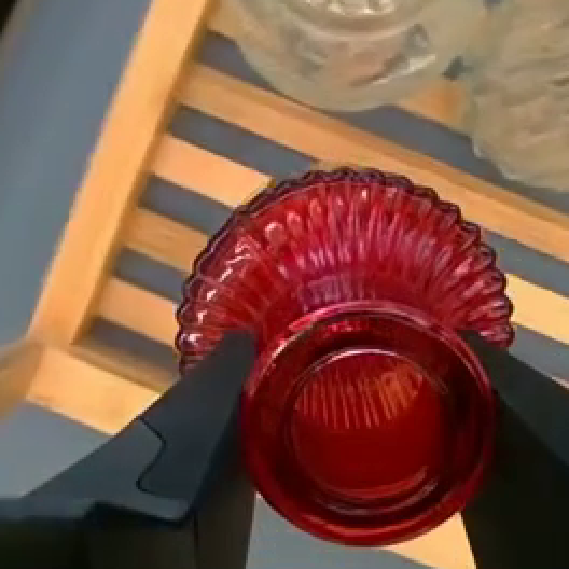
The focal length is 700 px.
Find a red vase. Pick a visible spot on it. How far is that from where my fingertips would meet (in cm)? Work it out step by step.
Where the fingertips would meet: pixel (346, 360), depth ~ 11.0 cm
Red vase: pixel (345, 266), depth ~ 10.4 cm
Ahead = object depth - fingertip depth = 10.4 - 11.0 = -0.6 cm
Right of the fingertips ~ -0.1 cm
Down from the fingertips ~ -1.5 cm
Distance = sqrt(ahead**2 + right**2 + down**2) = sqrt((-0.6)**2 + (-0.1)**2 + (-1.5)**2) = 1.6 cm
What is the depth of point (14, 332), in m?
0.25
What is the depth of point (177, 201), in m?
0.25
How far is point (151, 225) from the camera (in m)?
0.24
